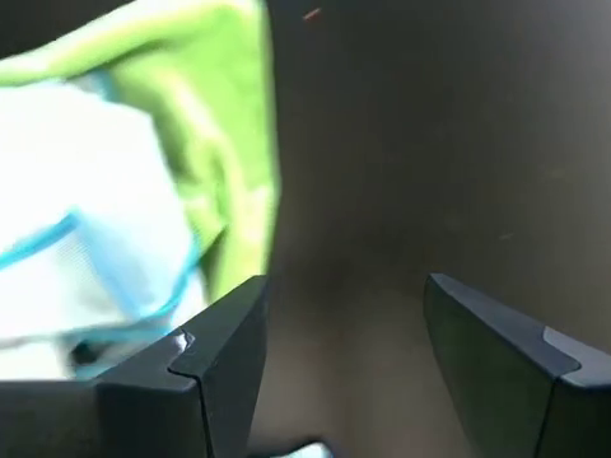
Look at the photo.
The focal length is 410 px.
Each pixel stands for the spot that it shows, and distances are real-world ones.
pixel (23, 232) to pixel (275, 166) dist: 0.12 m
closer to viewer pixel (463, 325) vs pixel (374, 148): pixel (463, 325)
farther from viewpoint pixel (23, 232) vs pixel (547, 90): pixel (547, 90)
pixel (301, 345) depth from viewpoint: 0.23 m
